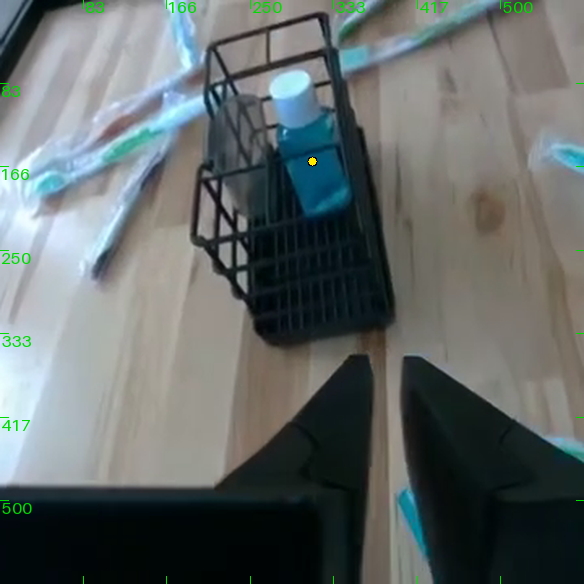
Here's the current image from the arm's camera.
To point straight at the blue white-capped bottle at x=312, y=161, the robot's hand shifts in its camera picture up.
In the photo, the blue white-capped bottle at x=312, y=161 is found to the left of the gripper.
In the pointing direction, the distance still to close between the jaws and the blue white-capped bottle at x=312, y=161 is 0.209 m.
